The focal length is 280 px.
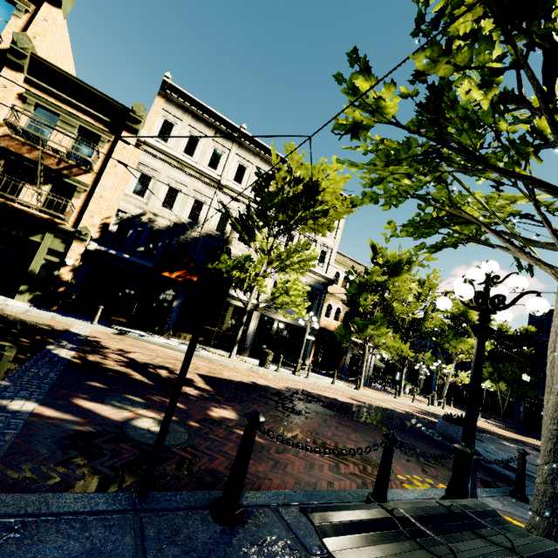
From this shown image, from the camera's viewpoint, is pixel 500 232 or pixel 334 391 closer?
pixel 500 232

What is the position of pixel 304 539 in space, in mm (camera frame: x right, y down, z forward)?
(224, 2263, 2426)

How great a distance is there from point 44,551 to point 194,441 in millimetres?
2501

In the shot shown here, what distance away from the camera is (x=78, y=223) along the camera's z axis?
45.9 ft

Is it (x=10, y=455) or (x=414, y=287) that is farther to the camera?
(x=414, y=287)

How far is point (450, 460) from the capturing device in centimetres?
719

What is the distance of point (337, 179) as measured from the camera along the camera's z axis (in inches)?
492

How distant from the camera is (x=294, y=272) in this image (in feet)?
46.4

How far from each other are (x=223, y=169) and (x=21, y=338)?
1471cm

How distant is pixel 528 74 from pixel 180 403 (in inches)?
279

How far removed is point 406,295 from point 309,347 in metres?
7.75

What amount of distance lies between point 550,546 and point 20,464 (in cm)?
465

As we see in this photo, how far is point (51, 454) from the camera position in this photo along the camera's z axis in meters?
2.82

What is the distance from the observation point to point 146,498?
235 cm

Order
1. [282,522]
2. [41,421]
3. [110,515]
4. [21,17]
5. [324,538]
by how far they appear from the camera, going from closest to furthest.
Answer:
1. [324,538]
2. [110,515]
3. [282,522]
4. [41,421]
5. [21,17]

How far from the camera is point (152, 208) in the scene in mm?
16062

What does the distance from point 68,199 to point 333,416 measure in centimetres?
1563

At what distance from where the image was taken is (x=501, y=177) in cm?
446

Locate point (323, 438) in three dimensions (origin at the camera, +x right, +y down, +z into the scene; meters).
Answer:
(0.96, 3.41, 5.95)

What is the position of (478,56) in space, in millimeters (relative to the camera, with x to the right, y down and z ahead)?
(2167, -2423, 3035)

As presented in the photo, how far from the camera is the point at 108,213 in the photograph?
49.1ft

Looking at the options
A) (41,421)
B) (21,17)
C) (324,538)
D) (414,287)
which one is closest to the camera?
(324,538)

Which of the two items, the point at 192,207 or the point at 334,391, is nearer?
the point at 334,391
